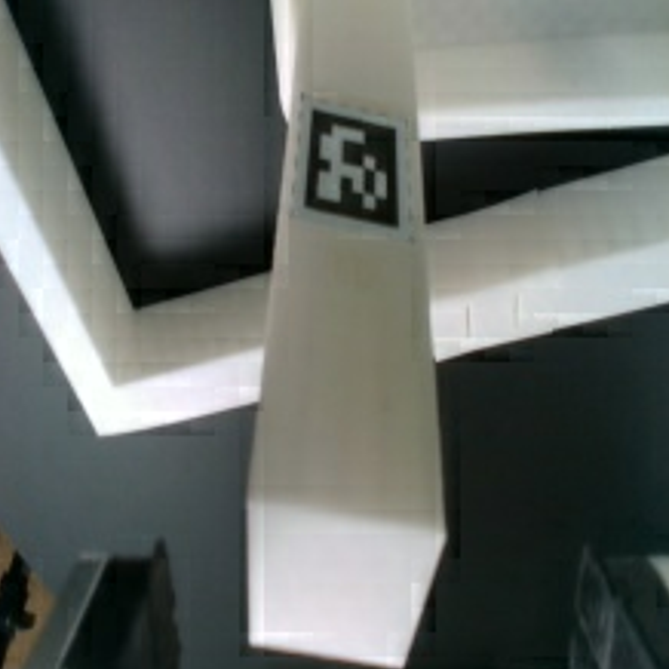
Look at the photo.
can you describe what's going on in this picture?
a close-up of white, blocky beams crossing over a dark grey surface. one beam runs toward the camera and has a black and white square marker stuck on it. dark gripper jaws poke in at the bottom corners.
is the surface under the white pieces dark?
yes, it's dark grey
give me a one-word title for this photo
beams
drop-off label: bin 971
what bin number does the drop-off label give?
bin 971
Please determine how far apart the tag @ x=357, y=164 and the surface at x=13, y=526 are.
Roughly 35.6 cm
